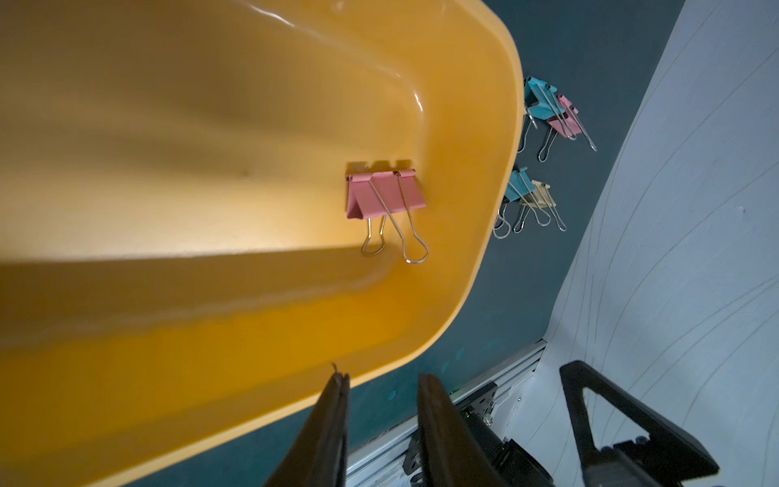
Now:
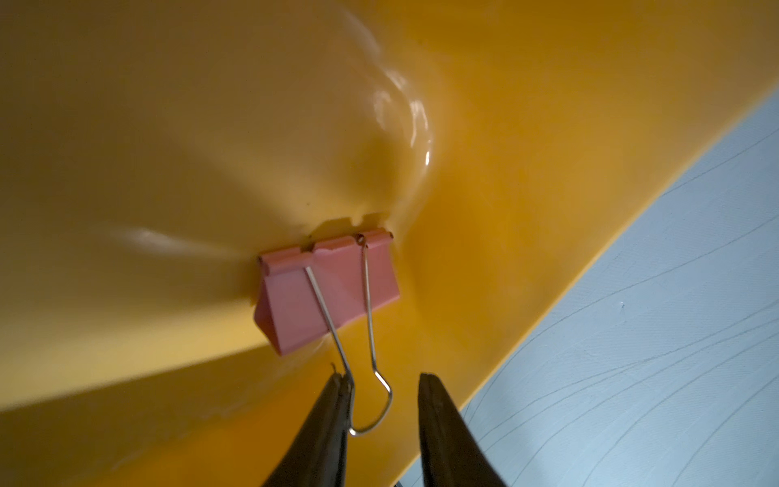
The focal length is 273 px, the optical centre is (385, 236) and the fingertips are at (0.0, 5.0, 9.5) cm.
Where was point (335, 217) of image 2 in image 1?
[380, 159]
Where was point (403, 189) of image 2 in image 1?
[414, 143]
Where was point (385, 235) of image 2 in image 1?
[410, 170]
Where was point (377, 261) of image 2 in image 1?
[408, 185]
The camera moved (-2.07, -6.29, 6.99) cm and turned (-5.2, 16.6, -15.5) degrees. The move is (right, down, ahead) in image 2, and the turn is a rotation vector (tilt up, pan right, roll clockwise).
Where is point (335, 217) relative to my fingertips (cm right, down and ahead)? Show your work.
Same point in image 1: (380, 159)
Lens distortion: small
Without the rotation = (380, 159) rotated by (5.2, -16.6, 15.5) degrees = (324, 119)
Parallax in y = 119 − 217 = -98 px
Pixels from centre = 119 − 236 = -117 px
Depth = (focal length × move down − pixels from centre × move ahead) ÷ parallax = (273 × (-6.29) − (-117) × 6.99) ÷ (-98) = (-1717.17 − (-817.83)) ÷ (-98) = -899.34 ÷ (-98) = 9.2 cm
Right of the camera = (x − centre x) × depth ÷ focal length = (335 − 385) × 9.2 ÷ 273 = -1.7 cm
Down from the camera = (y − centre y) × depth ÷ focal length = (217 − 236) × 9.2 ÷ 273 = -0.6 cm
Offset = (right, down, depth) − fingertips = (-1.7, -0.6, 9.2) − (0.0, 5.0, 9.5) = (-1.7, -5.6, -0.3) cm
Between the fingers? no
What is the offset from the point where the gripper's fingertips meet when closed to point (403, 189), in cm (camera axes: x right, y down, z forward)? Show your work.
Same point in image 1: (414, 143)
Lens distortion: small, but non-square pixels can throw off triangulation
Depth ≈ 10.1 cm
Right of the camera ≈ 0.6 cm
Down from the camera ≈ -1.6 cm
Offset = (right, down, depth) − fingertips = (0.6, -1.6, 10.1) − (0.0, 5.0, 9.5) = (0.6, -6.6, 0.6) cm
Between the fingers? no
